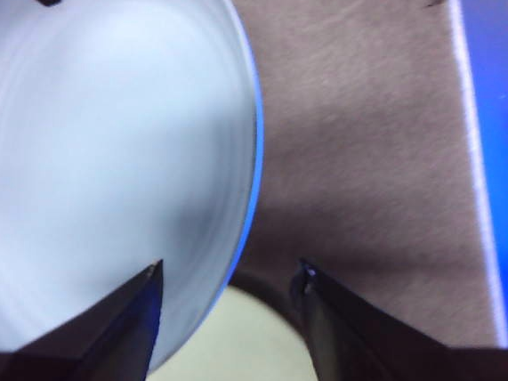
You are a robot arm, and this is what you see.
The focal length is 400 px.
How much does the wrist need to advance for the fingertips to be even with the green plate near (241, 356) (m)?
0.115m.
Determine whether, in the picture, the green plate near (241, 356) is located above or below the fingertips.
Below.
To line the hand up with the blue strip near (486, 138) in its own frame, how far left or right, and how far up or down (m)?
Right: 0.133m, then up: 0.024m.
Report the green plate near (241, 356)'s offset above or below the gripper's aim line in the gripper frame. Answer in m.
Down: 0.140m.
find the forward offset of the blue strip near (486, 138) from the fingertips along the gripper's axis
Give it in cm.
9.2cm.
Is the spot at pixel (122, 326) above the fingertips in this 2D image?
No.
